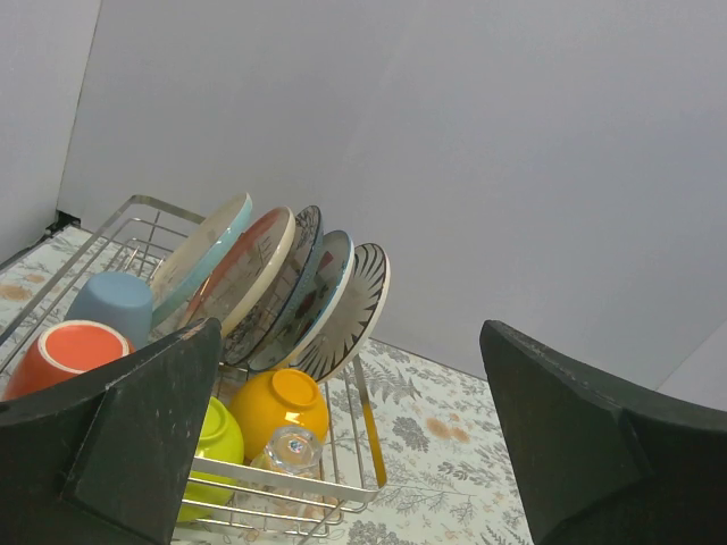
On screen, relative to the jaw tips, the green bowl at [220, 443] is lower.
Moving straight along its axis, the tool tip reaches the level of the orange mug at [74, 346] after 7.6 cm.
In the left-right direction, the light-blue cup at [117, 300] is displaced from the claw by 19.4 cm left.
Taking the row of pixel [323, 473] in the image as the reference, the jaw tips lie above it.
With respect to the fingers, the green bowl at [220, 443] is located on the left.
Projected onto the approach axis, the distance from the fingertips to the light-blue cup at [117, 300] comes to 13.4 cm.
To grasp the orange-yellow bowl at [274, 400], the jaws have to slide left.
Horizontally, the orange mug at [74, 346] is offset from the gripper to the left.
